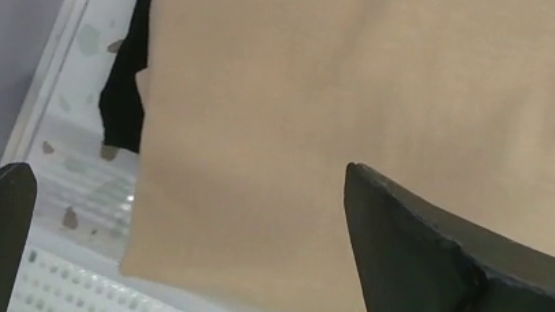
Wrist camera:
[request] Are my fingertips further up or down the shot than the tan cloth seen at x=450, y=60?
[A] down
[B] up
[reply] A
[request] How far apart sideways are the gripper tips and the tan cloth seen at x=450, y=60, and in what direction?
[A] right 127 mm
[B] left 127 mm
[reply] A
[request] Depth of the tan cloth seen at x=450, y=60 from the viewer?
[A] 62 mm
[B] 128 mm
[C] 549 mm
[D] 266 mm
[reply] D
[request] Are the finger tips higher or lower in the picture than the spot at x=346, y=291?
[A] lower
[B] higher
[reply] B
